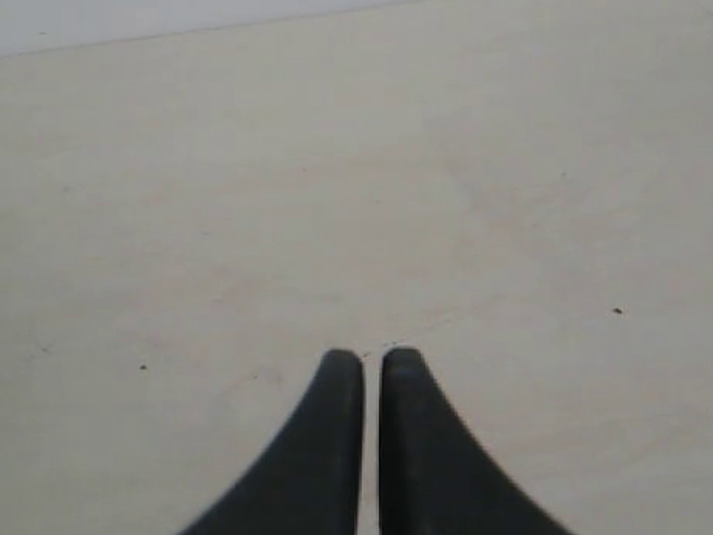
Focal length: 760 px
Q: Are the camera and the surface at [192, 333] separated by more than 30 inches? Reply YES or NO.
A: NO.
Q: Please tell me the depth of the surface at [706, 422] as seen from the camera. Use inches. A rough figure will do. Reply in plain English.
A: Maybe 12 inches.
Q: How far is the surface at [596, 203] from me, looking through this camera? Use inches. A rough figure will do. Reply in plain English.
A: Somewhere near 16 inches.
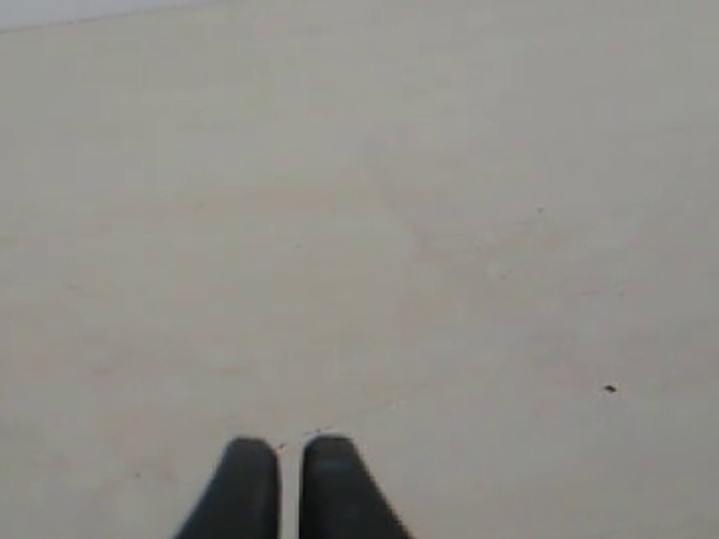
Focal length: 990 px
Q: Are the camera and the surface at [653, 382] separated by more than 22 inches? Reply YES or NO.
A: NO.
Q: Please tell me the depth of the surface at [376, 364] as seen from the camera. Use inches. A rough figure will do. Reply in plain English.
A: Maybe 15 inches.
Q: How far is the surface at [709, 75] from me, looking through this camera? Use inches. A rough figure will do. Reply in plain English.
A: Somewhere near 22 inches.
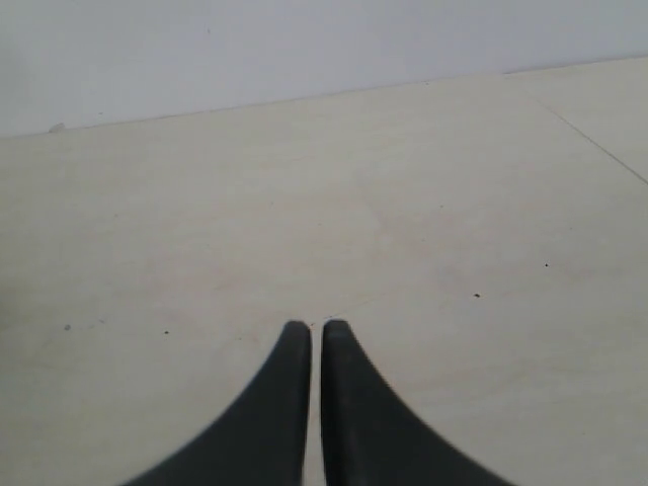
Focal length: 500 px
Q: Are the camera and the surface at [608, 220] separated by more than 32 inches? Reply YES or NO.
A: NO.
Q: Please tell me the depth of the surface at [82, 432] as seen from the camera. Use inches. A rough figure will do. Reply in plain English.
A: Maybe 11 inches.
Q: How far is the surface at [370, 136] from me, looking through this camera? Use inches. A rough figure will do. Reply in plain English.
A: Somewhere near 22 inches.
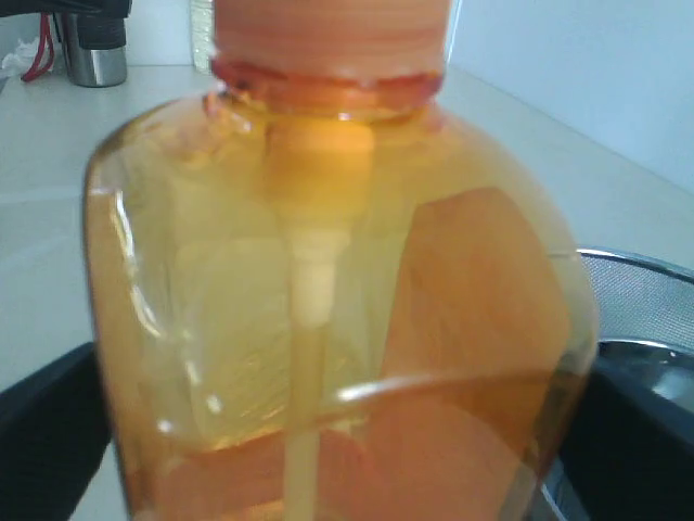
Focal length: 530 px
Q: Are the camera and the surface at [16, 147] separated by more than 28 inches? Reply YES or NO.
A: NO.
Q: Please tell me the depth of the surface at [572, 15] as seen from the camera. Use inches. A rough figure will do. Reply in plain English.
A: Maybe 28 inches.
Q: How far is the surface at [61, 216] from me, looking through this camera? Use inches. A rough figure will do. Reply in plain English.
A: Somewhere near 17 inches.
